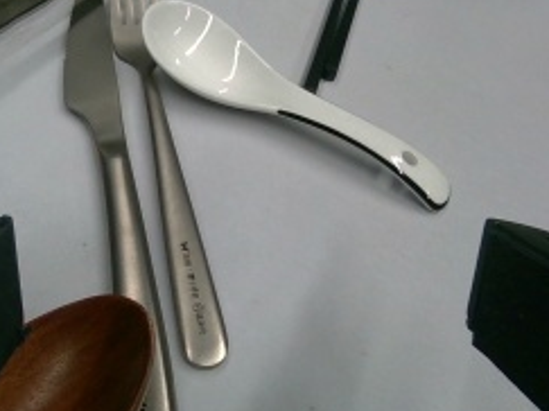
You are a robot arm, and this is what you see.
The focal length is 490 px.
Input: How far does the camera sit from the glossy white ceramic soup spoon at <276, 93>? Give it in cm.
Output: 19.3 centimeters
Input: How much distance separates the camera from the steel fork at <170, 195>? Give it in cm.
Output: 16.1 centimeters
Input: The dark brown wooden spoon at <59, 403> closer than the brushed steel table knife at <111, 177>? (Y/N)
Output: Y
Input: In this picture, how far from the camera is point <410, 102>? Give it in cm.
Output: 22.8 centimeters
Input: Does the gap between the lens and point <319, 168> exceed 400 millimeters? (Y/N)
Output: N
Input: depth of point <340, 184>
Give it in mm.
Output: 187 millimeters
